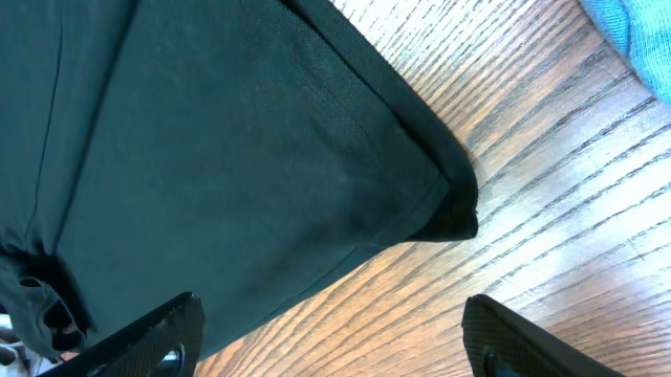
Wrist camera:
In the wrist camera image, the vertical offset of the black fabric at (232, 156) from the gripper's pointing line is 6 millimetres up.
Measured left/right from the fingertips, the black fabric at (232, 156) sits 58 millimetres left.
Only counting the approach direction, the black fabric at (232, 156) is forward of the fingertip plane by 113 millimetres.
